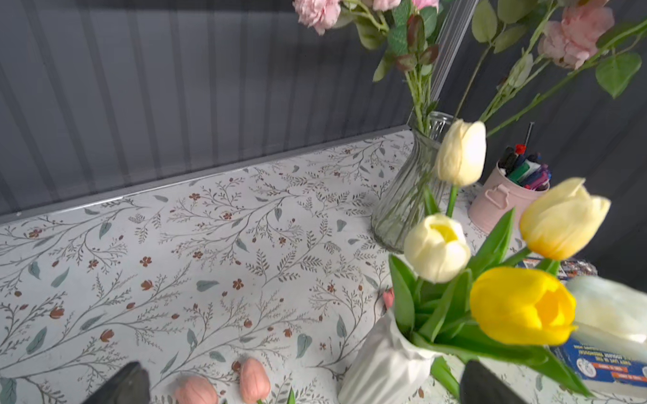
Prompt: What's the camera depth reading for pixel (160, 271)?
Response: 45.5 centimetres

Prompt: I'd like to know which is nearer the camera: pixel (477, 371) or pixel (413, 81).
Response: pixel (477, 371)

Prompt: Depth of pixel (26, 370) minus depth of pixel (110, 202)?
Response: -18.1 centimetres

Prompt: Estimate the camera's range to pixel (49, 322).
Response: 37.7 centimetres

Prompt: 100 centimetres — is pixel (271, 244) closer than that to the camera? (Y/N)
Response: Y

